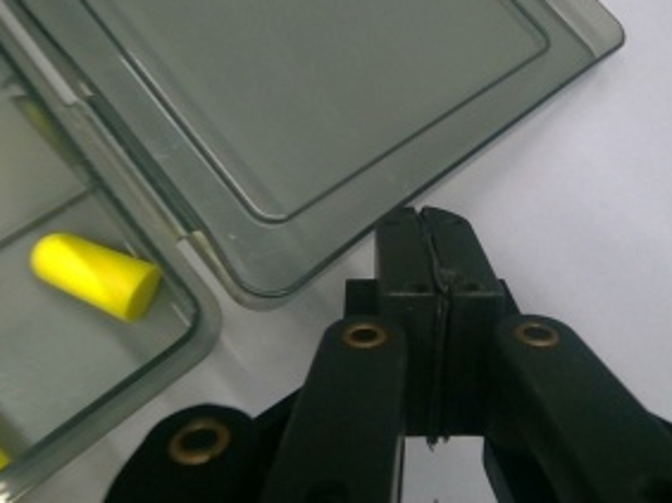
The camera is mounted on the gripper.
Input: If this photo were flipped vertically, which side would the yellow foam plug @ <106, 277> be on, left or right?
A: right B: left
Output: B
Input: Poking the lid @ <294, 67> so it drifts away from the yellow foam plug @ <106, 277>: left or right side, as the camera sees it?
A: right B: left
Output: B
